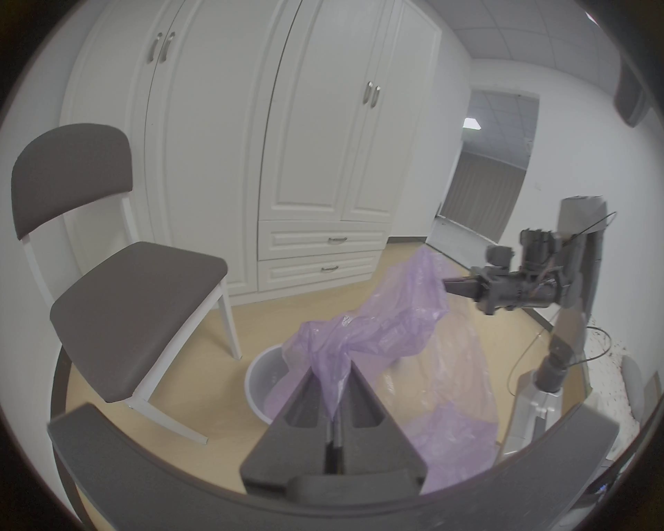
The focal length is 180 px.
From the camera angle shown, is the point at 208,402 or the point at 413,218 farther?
the point at 413,218

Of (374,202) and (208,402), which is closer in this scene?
(208,402)

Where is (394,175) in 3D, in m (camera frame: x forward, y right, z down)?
(0.882, 0.338, -0.496)

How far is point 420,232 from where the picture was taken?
2.380 m

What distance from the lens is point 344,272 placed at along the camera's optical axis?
1102 mm

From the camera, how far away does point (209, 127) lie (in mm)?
399

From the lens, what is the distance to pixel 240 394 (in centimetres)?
49.3

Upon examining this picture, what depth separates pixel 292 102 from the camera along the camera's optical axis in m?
0.478

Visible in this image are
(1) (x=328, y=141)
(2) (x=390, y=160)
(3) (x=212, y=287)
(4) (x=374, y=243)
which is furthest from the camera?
(4) (x=374, y=243)

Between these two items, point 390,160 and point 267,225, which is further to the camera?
point 390,160

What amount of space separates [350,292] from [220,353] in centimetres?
79.5

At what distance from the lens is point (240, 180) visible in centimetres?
54.9

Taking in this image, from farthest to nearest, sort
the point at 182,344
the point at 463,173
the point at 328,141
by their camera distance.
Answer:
the point at 463,173, the point at 328,141, the point at 182,344

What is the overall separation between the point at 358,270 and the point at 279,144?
2.779 feet

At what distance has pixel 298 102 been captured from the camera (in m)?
0.486

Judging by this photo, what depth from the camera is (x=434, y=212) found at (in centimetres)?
230.5

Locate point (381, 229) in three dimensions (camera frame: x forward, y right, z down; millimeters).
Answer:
(1057, 302, -227)

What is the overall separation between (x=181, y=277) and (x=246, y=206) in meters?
0.385

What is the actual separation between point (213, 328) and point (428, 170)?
2.429 m

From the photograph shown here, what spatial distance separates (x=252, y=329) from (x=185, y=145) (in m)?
0.751

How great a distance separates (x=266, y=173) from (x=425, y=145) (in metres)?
1.842

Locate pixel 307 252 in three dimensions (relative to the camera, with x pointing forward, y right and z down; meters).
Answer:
(0.873, -0.118, -0.069)

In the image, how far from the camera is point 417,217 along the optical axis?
2.142 meters
